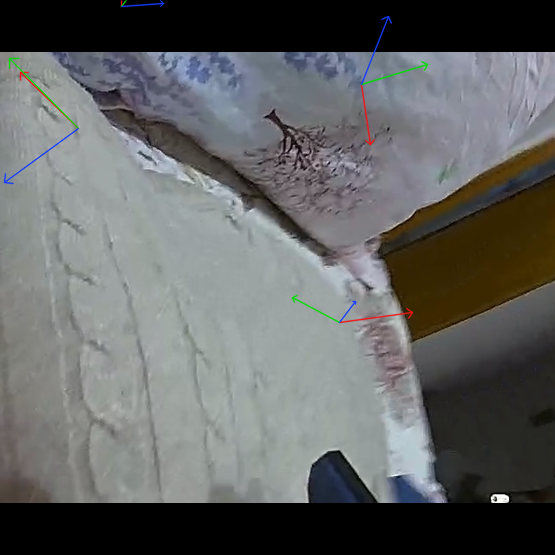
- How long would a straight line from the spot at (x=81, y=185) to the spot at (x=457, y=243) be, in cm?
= 165.1
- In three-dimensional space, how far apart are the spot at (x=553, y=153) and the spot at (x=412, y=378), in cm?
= 43.1
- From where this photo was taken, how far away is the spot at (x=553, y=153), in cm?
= 73.4
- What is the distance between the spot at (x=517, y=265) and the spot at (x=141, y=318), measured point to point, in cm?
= 163.9
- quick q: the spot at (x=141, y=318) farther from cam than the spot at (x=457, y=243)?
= no
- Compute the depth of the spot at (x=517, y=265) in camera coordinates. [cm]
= 156.1
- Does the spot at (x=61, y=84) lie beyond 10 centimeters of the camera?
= yes
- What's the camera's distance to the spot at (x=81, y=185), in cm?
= 14.0
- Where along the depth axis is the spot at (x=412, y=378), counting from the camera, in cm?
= 60.5
